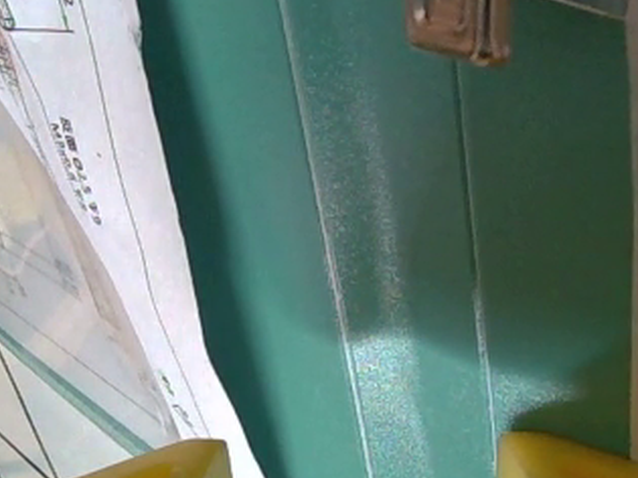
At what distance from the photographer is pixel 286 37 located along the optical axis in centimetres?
8.6

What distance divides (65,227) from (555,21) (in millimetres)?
114

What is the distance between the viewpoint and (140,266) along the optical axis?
12.6cm

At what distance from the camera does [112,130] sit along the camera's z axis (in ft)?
0.375

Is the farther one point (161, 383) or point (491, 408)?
point (161, 383)

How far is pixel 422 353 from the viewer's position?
96 mm

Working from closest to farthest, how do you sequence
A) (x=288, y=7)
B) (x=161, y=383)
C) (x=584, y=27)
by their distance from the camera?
(x=584, y=27) < (x=288, y=7) < (x=161, y=383)

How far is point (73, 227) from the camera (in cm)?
15.0

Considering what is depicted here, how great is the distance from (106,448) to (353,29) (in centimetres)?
17.2

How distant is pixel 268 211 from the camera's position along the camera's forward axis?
0.345 ft

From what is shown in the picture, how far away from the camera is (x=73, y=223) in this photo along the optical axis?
0.149 meters

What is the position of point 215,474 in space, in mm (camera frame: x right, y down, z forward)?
(-11, 25, 86)

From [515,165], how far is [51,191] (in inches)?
4.01

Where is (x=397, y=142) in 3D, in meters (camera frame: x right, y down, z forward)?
(0.008, -0.010, 0.081)

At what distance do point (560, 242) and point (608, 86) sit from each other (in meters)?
0.017

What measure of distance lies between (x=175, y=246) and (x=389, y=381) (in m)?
0.037

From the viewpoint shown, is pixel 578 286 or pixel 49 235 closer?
pixel 578 286

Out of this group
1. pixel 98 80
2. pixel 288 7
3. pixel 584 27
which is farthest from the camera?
pixel 98 80

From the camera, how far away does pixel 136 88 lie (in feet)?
0.347

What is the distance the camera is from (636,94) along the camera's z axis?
0.194ft

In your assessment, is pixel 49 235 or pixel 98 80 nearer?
pixel 98 80

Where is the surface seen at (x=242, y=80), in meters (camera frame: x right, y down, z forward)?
(-0.009, -0.019, 0.096)

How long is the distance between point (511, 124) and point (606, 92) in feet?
0.034
